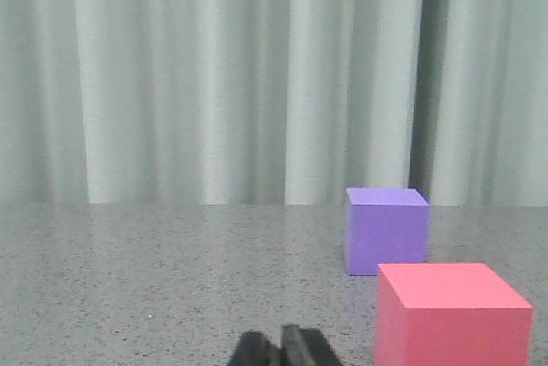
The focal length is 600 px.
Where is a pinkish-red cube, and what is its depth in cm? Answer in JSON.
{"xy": [453, 327], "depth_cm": 28.3}
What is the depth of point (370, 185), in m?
0.722
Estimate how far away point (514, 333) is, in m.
0.284
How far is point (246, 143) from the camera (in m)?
0.712
